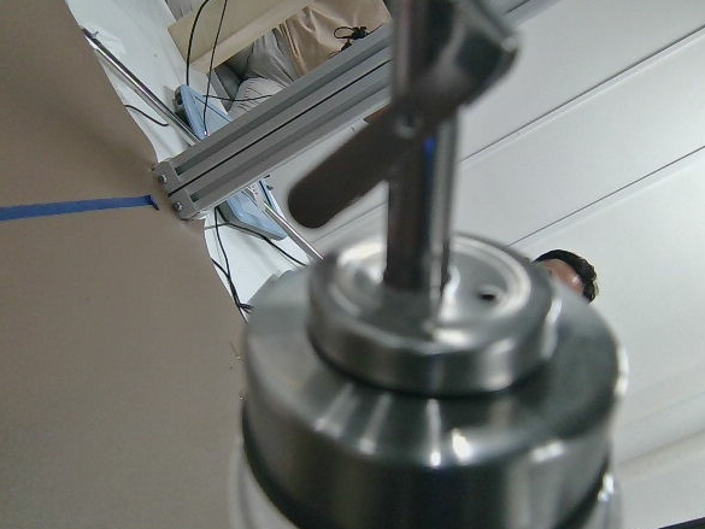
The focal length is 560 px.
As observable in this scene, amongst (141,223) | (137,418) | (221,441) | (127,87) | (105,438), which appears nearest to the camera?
(105,438)

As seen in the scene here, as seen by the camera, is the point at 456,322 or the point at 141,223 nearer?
the point at 456,322

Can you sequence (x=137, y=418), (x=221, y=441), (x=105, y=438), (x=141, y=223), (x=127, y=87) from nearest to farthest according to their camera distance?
(x=105, y=438) < (x=137, y=418) < (x=221, y=441) < (x=141, y=223) < (x=127, y=87)

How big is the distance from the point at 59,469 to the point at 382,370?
27.6 cm

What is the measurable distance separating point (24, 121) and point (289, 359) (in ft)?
1.353

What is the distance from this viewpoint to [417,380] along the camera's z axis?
12.5 cm

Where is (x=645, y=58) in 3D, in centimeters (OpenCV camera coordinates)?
(117.6, -82.8, 223.4)

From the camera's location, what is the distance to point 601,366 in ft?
0.464

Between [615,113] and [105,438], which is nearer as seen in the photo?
[105,438]

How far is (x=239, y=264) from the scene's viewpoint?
933mm

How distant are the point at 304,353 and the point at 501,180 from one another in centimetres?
238.8

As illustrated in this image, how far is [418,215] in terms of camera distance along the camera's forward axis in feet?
0.447

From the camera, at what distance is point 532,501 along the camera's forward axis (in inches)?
4.81

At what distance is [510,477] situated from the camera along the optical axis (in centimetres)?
11.8

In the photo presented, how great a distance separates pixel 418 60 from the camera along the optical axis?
0.124 meters

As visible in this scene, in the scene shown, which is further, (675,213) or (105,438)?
(675,213)

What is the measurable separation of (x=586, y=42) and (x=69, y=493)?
8.018ft

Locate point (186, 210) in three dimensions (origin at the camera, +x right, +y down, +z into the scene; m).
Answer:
(-0.174, -0.057, 0.580)

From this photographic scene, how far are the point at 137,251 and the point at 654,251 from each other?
2.370 m

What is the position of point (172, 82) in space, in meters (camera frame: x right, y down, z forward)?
(-0.350, -0.355, 1.078)

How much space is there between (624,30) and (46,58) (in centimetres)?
230.9

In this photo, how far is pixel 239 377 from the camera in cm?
55.3

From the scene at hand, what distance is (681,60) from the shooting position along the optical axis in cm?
221.7
